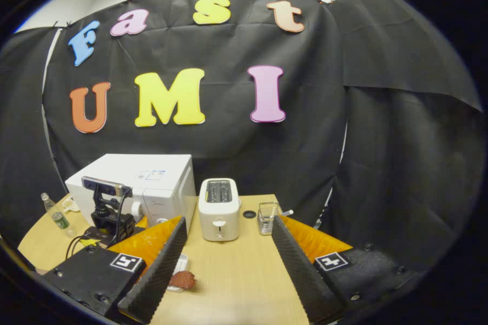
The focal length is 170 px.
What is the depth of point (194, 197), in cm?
68.8
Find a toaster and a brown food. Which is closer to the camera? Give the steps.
Toaster: at (219, 198), depth ≈ 51.1 cm
Brown food: at (183, 281), depth ≈ 29.0 cm
Comparison: 29.0 < 51.1
Closer to the camera: brown food
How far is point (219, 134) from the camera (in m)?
0.815
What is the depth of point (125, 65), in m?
0.695
